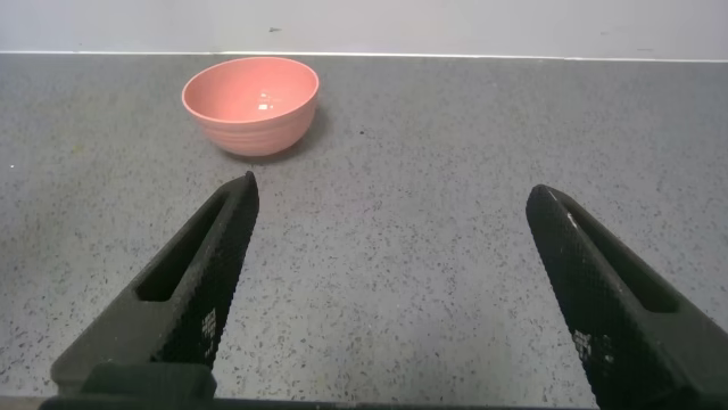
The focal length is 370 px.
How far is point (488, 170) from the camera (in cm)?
40.4
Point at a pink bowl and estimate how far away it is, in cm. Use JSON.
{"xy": [251, 103], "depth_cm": 45.2}
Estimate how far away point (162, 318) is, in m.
0.07
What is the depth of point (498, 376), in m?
0.25
